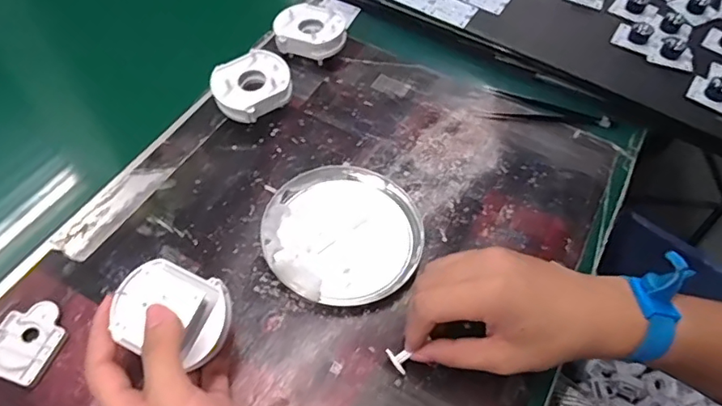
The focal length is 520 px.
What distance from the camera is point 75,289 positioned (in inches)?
14.85

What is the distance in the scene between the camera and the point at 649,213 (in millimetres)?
1308

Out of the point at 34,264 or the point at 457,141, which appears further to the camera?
the point at 457,141

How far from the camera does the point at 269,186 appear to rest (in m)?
0.453

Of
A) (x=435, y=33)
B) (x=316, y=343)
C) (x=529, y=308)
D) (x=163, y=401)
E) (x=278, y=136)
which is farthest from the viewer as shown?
(x=435, y=33)

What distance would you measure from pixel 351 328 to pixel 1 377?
0.241 m

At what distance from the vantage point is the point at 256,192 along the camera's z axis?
17.60 inches

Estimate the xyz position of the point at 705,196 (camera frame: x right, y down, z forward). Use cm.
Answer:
(82.1, -1.3, 127.3)

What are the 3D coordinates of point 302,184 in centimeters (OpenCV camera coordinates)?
(-5.1, -1.5, 45.1)

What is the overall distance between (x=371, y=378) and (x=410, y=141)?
229mm

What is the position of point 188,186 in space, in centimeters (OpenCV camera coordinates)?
(-14.9, -1.4, 44.7)

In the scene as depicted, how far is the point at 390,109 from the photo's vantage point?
51.8cm

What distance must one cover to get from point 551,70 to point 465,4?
120 mm

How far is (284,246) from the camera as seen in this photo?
41.9cm

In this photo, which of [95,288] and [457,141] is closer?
[95,288]

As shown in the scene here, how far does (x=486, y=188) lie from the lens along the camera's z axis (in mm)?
471

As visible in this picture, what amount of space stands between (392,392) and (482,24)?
1.305 feet

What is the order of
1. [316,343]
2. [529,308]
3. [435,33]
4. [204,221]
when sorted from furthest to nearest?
[435,33]
[204,221]
[316,343]
[529,308]

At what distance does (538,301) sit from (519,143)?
0.220 m

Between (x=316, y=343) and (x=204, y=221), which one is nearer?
(x=316, y=343)

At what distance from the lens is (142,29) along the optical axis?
3.064ft

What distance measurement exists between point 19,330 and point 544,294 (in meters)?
0.357

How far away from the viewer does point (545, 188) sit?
478mm
